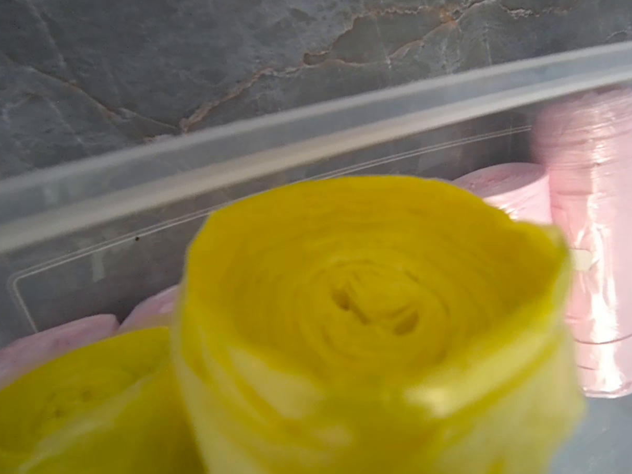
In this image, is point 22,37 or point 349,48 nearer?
point 22,37

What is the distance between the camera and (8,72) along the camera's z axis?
12.7 cm

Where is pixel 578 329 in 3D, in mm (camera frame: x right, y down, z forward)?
(138, 45, 162)

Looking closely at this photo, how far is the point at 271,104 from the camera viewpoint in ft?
0.480

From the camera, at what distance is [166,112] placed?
0.139 m

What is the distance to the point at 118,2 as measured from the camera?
0.424 feet

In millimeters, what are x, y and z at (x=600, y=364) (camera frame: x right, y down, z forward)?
(148, 62, 158)

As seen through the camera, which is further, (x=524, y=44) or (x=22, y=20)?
(x=524, y=44)

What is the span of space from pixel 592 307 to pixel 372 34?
0.518ft

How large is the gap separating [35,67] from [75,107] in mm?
13

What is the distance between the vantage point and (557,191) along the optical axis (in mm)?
149

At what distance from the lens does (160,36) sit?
134 mm

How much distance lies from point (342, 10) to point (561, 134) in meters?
0.108

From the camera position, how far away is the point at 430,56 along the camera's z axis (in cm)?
15.8

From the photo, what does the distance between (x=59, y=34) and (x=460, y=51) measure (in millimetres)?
152

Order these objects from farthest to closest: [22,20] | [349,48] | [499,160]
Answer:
[499,160] → [349,48] → [22,20]

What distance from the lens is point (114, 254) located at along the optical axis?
0.473 ft

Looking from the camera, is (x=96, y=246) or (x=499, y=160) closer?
(x=96, y=246)

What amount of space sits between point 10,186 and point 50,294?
0.119 ft

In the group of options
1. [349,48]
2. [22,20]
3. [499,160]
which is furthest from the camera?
[499,160]

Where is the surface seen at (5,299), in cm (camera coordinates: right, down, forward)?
(-10.5, 2.1, 14.0)

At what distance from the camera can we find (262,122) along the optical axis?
0.147 metres

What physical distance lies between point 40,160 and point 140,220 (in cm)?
3.2
